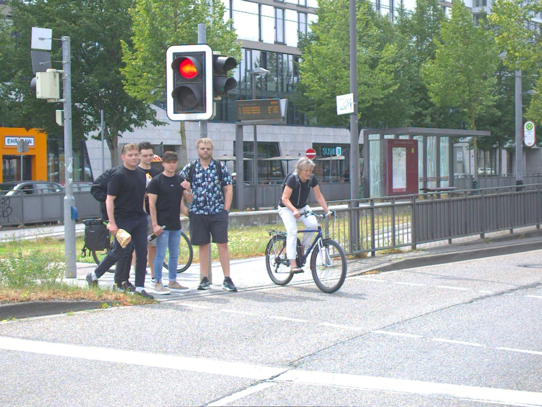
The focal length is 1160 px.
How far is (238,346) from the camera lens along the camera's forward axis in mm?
9983

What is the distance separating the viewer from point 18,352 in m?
9.36

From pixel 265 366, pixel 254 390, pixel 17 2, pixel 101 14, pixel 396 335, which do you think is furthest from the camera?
pixel 17 2

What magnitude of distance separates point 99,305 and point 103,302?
12 cm

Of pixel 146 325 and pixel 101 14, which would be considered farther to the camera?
pixel 101 14

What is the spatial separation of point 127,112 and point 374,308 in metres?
36.5

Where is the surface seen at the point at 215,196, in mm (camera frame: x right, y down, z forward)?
(-698, -86, 14614)

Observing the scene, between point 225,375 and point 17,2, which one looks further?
point 17,2

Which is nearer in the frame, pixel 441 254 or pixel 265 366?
pixel 265 366

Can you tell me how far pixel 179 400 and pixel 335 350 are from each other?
100 inches

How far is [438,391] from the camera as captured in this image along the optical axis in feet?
26.7

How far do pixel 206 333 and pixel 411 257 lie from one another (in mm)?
8156

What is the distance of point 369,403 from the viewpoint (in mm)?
7693

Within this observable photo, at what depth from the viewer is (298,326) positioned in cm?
1138

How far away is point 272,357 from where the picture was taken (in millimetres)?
9535

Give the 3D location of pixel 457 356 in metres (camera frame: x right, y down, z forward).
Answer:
(1.56, 1.27, 9.73)

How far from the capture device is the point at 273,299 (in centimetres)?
1375

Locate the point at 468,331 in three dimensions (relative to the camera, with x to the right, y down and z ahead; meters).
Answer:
(1.93, 1.24, 11.39)

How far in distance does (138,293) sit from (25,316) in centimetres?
198

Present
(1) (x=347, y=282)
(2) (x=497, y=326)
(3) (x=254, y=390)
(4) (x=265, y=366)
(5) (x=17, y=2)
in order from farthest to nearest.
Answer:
(5) (x=17, y=2) → (1) (x=347, y=282) → (2) (x=497, y=326) → (4) (x=265, y=366) → (3) (x=254, y=390)

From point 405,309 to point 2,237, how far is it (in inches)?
590

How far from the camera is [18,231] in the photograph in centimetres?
2759

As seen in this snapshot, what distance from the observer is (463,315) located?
1268cm
